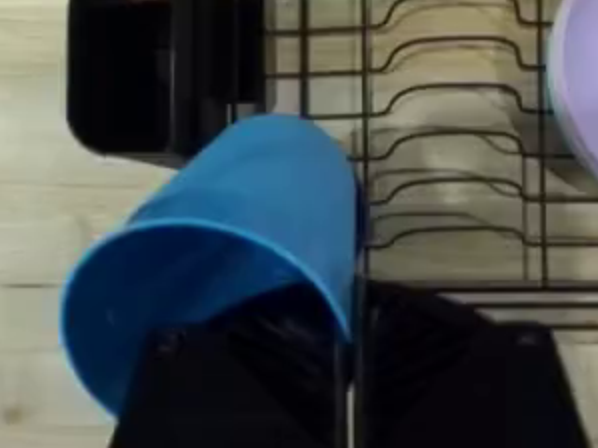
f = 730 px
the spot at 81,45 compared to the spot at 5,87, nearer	The spot at 81,45.
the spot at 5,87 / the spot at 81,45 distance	0.160 m.
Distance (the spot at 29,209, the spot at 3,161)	0.036 m.
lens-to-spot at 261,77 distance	0.452 m.
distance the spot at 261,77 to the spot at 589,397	0.287 m.
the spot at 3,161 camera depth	0.492 m.
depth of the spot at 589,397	0.453 m.
